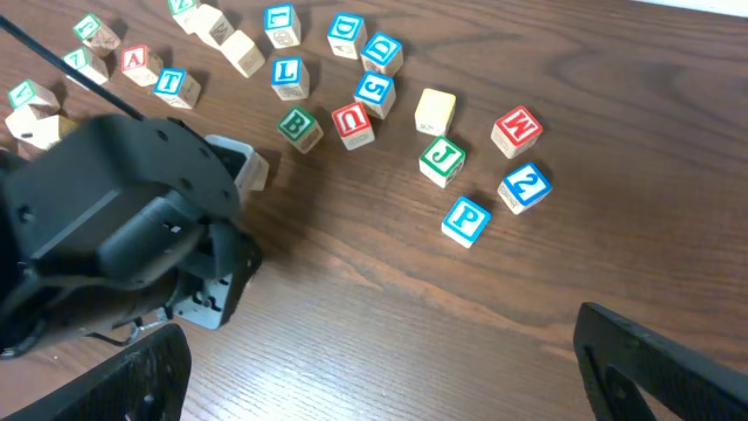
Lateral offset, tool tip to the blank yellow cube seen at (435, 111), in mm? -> 57mm right
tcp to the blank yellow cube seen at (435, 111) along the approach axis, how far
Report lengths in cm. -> 27.9cm
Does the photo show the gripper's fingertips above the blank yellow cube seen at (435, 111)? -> no
